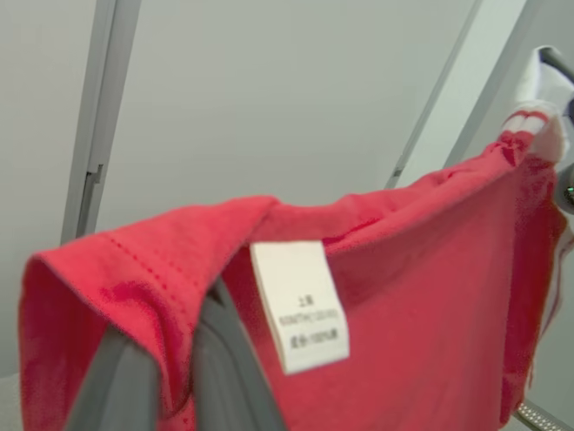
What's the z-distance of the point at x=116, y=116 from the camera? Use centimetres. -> Approx. 62.8 centimetres.
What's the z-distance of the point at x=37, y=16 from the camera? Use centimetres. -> Approx. 47.3 centimetres.
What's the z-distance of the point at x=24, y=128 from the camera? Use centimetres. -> Approx. 52.2 centimetres.
